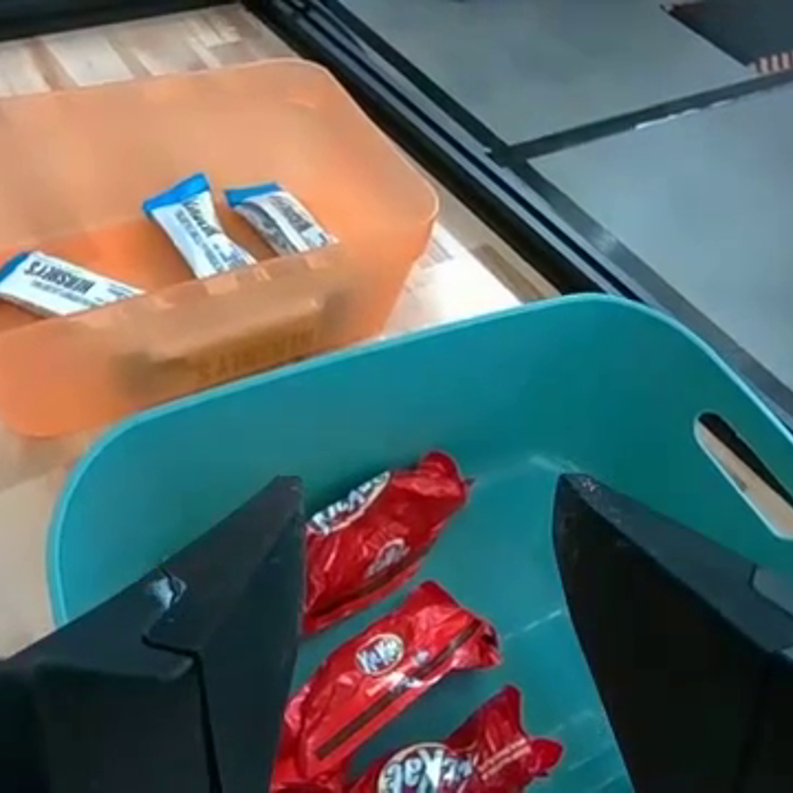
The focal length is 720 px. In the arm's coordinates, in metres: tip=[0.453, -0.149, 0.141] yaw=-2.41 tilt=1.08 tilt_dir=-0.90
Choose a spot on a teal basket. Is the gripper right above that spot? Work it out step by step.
Teal basket: at (717, 397)
Going straight down, the gripper lands at: (374, 736)
Error right in the image ~ 0.107 m
Error up in the image ~ 0.095 m
Image right, in the arm's axes = (cos(yaw), sin(yaw)) = (cos(-2.41), sin(-2.41)) = (-0.744, -0.668)
Image up, in the arm's axes = (-sin(yaw), cos(yaw)) = (0.668, -0.744)
Move = error right * image right + error up * image up = 0.107 * (-0.744, -0.668) + 0.095 * (0.668, -0.744) = (-0.016, -0.142) m
Goal = tip + move = (0.453, -0.149) + (-0.016, -0.142) = (0.437, -0.291) m
Length of the move = sqrt((-0.016)**2 + (-0.142)**2) = 0.143 m
Lined up (within 0.02 m)? 0.143 >= 0.02, so no
